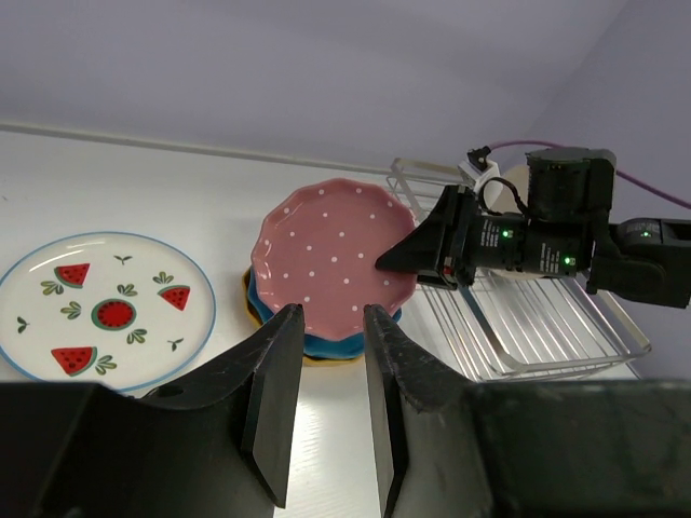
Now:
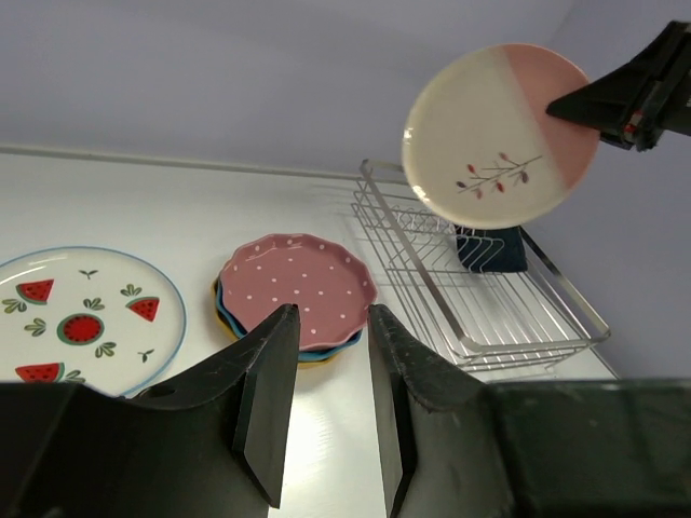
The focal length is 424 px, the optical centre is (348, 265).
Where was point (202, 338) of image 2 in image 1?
[230, 329]
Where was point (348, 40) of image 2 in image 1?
[390, 32]
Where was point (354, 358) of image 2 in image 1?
hidden
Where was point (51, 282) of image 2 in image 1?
[87, 266]
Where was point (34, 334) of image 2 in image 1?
[69, 316]
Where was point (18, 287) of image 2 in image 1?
[56, 270]
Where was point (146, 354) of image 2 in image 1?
[175, 343]
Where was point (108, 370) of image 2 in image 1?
[139, 357]
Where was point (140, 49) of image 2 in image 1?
[182, 36]
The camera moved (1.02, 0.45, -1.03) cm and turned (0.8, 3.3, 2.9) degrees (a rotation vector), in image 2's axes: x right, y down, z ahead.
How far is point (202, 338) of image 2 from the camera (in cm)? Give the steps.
In image 1: (230, 329)
Lens distortion: small
With the camera's turn undone = (230, 329) rotated by (-0.8, -3.3, -2.9) degrees = (207, 343)
Parallax in x = 207 − 202 = 5 px, too small to triangulate
Estimated depth ≈ 48.7 cm
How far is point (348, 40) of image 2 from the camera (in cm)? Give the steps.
In image 1: (390, 32)
Lens distortion: small
With the camera's turn undone = (390, 32) rotated by (-0.8, -3.3, -2.9) degrees = (354, 39)
Parallax in x = 354 − 348 = 6 px, too small to triangulate
Estimated depth ≈ 71.4 cm
